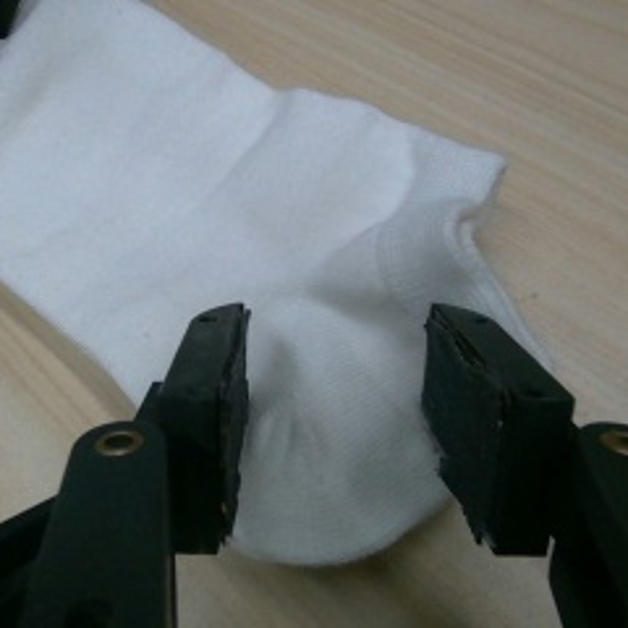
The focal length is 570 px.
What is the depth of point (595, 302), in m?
0.122
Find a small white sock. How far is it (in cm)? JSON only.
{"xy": [158, 189], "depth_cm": 13.6}
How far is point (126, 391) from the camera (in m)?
0.104
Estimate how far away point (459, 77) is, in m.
0.156
